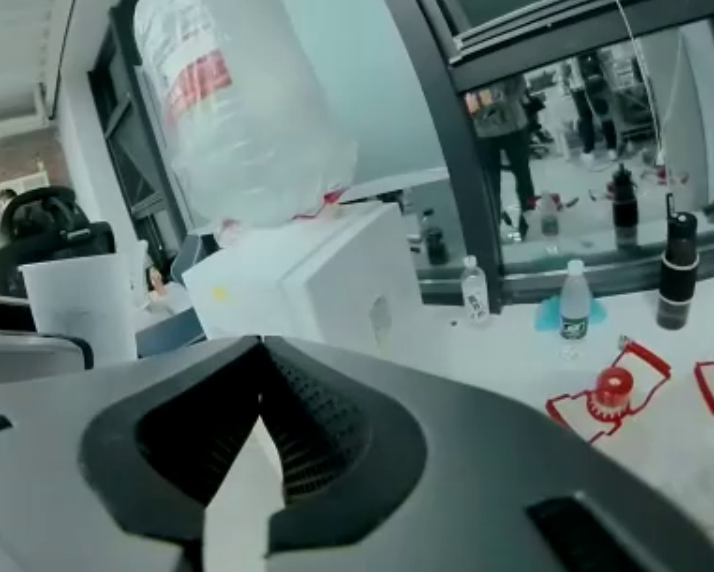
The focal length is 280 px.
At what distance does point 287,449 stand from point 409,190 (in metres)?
0.954

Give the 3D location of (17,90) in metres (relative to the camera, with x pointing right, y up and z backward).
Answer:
(-3.319, 1.764, -1.017)

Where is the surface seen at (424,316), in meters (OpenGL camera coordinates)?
(0.128, -0.058, -0.571)

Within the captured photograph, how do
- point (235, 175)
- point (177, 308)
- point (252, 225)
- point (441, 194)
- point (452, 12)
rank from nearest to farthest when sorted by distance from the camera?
1. point (235, 175)
2. point (252, 225)
3. point (452, 12)
4. point (441, 194)
5. point (177, 308)

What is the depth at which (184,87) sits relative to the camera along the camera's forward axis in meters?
0.262

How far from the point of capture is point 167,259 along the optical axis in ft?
6.840

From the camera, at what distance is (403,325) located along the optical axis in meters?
0.488

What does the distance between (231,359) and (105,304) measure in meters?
0.094

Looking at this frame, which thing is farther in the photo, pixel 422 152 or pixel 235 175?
pixel 422 152

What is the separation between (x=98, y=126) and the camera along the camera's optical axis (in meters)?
1.528

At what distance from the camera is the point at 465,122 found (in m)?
0.642

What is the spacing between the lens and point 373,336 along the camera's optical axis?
40.3cm

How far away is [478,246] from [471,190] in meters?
0.158

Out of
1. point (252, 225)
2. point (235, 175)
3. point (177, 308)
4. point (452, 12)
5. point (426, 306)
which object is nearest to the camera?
point (235, 175)

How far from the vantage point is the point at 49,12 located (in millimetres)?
588

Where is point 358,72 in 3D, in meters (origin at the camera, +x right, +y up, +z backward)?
(0.046, 0.653, -0.738)

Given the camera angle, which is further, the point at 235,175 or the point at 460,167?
the point at 460,167

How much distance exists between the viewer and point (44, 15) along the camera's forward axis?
578 millimetres

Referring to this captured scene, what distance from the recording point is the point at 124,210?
6.112 ft

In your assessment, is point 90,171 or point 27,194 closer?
point 27,194

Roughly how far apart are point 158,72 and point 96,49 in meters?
2.527

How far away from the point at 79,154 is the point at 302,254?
2752mm

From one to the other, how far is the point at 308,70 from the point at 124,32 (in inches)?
81.63
